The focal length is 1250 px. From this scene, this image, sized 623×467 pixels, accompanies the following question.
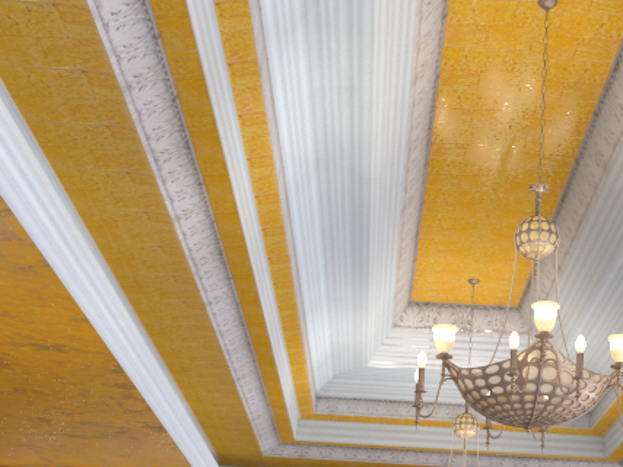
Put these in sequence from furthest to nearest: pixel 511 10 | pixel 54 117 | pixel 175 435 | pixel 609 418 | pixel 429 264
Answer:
pixel 609 418
pixel 429 264
pixel 175 435
pixel 511 10
pixel 54 117

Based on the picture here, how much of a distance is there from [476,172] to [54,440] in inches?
131

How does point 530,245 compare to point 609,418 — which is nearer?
point 530,245

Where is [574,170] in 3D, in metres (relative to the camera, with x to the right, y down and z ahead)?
(1.62, -0.37, 7.98)

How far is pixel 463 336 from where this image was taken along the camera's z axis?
10630 millimetres

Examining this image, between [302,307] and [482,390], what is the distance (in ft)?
10.9

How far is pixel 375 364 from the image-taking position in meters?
10.7

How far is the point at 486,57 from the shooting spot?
6.87 m

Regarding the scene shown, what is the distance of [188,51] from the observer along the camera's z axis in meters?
4.86

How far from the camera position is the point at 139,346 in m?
6.56

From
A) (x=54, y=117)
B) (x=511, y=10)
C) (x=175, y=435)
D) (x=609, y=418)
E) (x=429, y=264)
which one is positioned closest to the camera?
(x=54, y=117)

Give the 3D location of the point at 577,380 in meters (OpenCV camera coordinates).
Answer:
(1.10, 0.60, 5.17)

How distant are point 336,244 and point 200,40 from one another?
11.0ft

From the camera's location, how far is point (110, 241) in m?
6.46

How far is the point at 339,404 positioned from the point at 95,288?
5.71 m

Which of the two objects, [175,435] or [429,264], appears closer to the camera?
[175,435]

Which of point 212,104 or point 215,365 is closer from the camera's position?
point 212,104

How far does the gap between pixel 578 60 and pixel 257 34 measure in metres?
2.26

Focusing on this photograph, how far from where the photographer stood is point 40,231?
16.0 feet

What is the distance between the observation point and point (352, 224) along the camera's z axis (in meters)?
7.79

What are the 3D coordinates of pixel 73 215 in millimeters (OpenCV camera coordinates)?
(-1135, -72, 6169)

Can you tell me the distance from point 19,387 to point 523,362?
3147mm

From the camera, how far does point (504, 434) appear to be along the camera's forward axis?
436 inches
